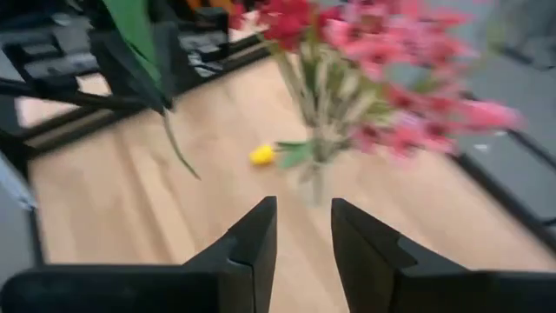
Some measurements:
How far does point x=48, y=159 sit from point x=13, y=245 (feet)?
0.6 ft
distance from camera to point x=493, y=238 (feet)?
1.5 ft
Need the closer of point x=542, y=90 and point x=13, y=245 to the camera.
point x=13, y=245
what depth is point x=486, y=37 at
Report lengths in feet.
6.5 ft
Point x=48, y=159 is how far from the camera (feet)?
1.9 ft
